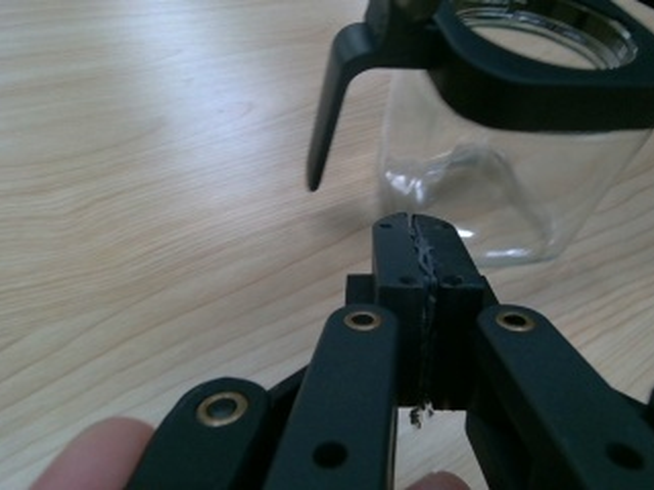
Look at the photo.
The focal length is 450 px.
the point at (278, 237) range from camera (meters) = 0.173
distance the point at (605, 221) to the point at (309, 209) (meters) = 0.134
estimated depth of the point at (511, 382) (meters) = 0.059
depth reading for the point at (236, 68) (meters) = 0.249
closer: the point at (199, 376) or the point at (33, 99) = point at (199, 376)
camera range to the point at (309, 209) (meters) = 0.184
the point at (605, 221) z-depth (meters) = 0.192
